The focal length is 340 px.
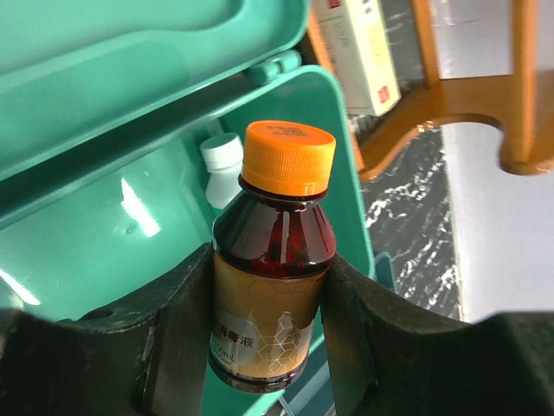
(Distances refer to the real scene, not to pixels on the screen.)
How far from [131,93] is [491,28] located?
1.486ft

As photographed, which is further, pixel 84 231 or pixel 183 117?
pixel 84 231

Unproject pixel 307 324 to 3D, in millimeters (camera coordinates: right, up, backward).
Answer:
(13, -42, -123)

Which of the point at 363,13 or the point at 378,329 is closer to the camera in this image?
the point at 378,329

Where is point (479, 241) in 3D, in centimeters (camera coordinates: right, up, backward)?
(38.9, -5.7, -62.4)

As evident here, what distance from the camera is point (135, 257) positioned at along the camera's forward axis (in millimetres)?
251

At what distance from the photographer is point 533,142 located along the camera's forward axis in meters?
0.267

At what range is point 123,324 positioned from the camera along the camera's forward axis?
0.064 meters

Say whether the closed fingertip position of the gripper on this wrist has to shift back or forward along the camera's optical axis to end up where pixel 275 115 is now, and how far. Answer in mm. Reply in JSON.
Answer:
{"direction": "forward", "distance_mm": 64}

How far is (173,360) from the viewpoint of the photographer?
83mm

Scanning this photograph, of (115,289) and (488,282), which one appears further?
(488,282)

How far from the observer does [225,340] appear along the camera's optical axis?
0.124 meters

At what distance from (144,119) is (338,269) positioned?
8.8cm

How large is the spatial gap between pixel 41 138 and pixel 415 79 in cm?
42.6

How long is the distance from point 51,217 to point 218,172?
110 millimetres

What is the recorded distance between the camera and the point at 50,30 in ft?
0.377

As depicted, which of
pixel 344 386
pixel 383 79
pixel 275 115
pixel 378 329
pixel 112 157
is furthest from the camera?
pixel 383 79

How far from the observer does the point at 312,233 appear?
0.361 ft

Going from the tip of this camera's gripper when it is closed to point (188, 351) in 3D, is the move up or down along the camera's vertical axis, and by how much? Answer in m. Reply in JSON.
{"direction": "down", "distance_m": 0.022}

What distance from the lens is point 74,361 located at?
4.8cm

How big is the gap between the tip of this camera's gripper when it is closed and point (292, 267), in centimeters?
4.4

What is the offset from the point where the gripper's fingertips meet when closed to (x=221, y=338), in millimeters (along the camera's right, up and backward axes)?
(-17, -29, 24)

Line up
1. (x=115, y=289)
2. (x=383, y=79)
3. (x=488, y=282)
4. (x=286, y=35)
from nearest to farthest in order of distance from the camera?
(x=286, y=35) → (x=115, y=289) → (x=383, y=79) → (x=488, y=282)

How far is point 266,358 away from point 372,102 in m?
0.238

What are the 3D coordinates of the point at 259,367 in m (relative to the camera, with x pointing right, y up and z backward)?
(-0.004, -0.058, -0.124)

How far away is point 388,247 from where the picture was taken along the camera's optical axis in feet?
1.581

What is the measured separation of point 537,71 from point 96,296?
0.342 metres
